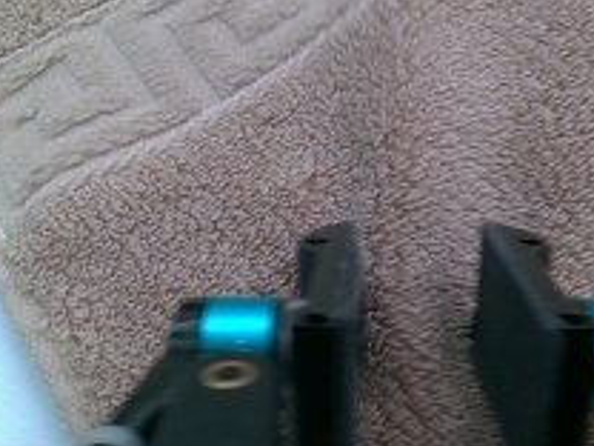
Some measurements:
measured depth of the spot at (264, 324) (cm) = 8.1
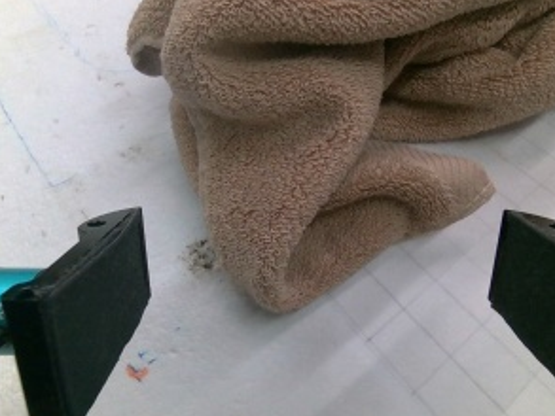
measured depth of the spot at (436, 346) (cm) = 15.9
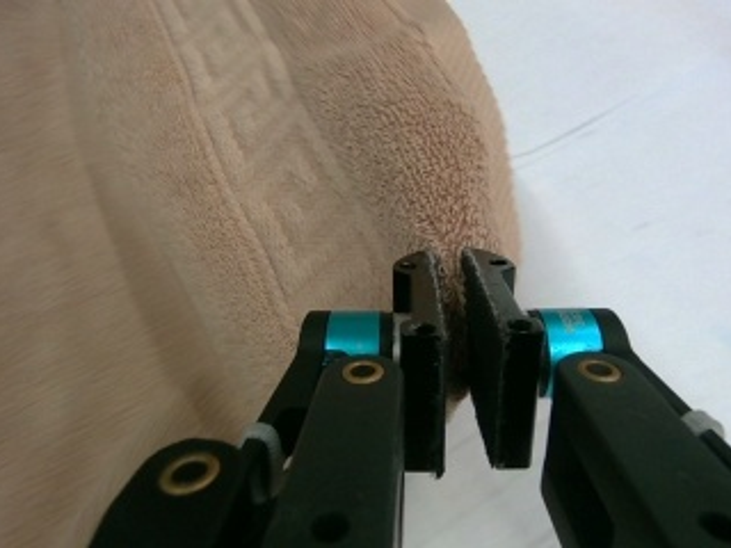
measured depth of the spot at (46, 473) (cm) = 18.6
